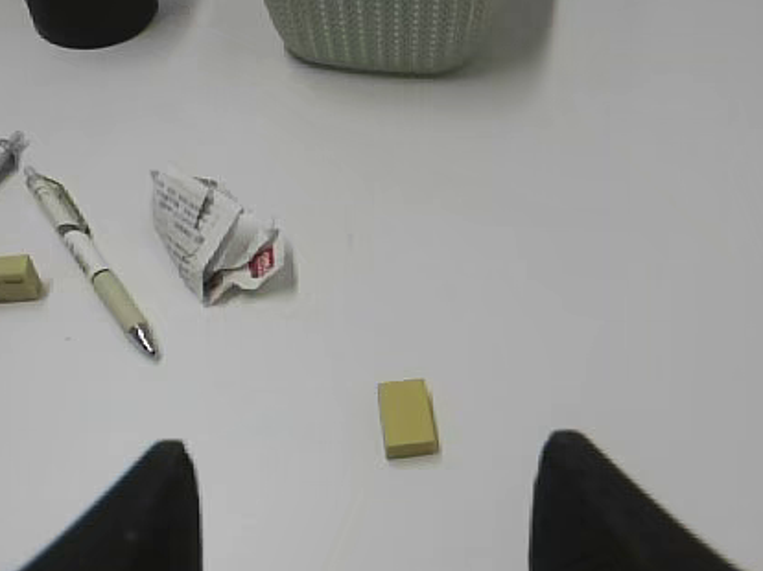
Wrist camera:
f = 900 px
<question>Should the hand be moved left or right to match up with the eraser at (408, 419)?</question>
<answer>Right</answer>
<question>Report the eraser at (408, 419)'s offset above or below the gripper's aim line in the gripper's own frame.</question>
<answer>0.121 meters down</answer>
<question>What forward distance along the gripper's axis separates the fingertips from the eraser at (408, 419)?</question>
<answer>0.224 meters</answer>
